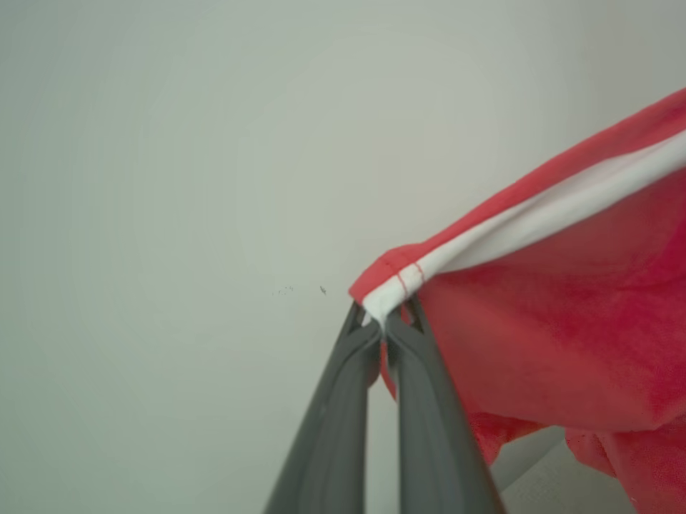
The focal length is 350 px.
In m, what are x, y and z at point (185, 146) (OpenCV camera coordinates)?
(-0.124, -0.087, 0.286)

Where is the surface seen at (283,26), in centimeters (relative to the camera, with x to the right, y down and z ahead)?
(-5.3, -20.5, 31.4)

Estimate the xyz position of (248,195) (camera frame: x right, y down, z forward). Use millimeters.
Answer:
(-81, -54, 309)

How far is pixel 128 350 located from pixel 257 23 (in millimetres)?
290

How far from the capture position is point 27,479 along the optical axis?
0.863ft

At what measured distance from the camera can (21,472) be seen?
26.2 cm

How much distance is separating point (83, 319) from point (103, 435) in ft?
0.319

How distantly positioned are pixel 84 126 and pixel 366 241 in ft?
0.810

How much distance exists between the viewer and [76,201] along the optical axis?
263 mm

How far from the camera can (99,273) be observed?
0.896 ft

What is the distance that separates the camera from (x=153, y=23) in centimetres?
26.8

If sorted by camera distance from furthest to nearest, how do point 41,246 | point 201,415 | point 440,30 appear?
1. point 440,30
2. point 201,415
3. point 41,246

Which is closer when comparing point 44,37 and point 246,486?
point 44,37

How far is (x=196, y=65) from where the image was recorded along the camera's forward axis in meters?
0.282

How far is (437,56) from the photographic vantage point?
0.402m

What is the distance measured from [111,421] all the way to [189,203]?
0.188 metres

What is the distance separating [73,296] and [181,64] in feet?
0.638

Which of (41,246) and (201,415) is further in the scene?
(201,415)

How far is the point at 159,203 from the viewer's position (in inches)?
11.16

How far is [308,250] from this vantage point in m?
0.335

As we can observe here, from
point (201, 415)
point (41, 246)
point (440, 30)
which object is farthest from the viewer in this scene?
point (440, 30)

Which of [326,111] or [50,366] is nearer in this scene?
[50,366]
